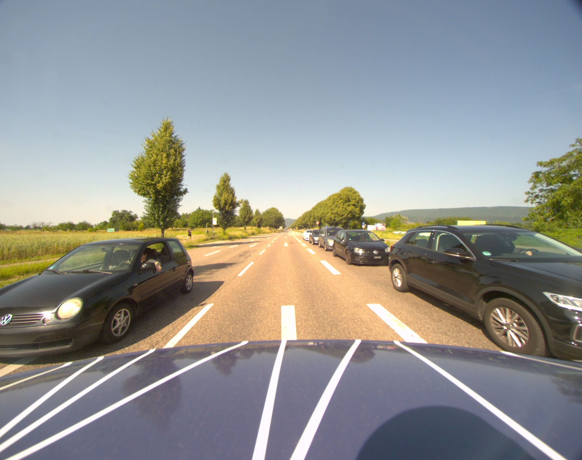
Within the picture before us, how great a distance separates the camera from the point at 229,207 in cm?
3681

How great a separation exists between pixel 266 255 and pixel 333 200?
2761 inches

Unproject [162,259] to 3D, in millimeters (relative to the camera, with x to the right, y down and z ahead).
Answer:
(-3090, 695, 5178)

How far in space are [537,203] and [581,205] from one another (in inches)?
208

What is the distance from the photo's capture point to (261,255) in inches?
528

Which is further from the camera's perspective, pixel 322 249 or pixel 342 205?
pixel 342 205

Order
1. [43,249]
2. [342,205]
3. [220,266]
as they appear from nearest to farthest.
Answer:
[220,266] → [43,249] → [342,205]

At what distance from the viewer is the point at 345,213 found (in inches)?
2950

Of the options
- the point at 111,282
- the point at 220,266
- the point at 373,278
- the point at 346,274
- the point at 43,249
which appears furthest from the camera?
the point at 43,249

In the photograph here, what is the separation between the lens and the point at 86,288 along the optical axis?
2974 millimetres

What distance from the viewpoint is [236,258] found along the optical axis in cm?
1255

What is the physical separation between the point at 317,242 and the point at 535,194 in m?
25.9

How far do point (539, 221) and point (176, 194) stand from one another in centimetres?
3597

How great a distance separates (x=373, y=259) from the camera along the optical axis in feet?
27.7

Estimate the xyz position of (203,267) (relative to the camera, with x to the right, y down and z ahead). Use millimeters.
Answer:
(-3967, 1691, 9788)

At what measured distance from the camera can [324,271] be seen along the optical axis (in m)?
8.39

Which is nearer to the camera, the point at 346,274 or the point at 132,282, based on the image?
the point at 132,282

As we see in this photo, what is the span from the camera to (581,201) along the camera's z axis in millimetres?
21104

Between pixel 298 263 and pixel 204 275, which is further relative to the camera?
pixel 298 263

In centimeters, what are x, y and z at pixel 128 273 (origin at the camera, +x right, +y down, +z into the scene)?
(-273, 72, 361)

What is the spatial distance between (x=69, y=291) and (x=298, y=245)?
18.7 m

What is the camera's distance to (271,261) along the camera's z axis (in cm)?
1108

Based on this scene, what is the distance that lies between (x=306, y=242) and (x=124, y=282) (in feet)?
69.8
